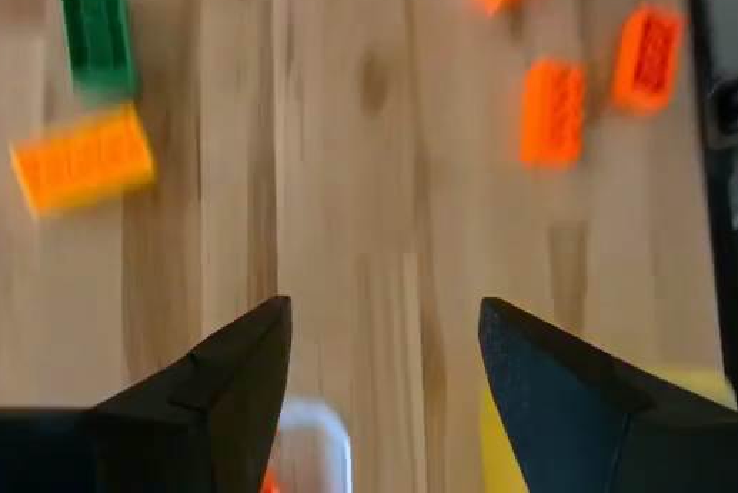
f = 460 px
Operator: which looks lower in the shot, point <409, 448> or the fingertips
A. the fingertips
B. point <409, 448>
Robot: B
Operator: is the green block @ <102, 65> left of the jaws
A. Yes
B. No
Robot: A
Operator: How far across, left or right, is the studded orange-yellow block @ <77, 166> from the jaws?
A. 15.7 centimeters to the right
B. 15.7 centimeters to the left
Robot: B
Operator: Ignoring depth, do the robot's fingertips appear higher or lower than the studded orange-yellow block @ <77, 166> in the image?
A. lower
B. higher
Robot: A
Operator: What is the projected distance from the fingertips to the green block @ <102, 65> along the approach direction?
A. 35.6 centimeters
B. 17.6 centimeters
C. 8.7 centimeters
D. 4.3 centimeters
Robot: B
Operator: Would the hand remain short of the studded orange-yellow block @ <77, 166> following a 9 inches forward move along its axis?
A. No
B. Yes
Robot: A
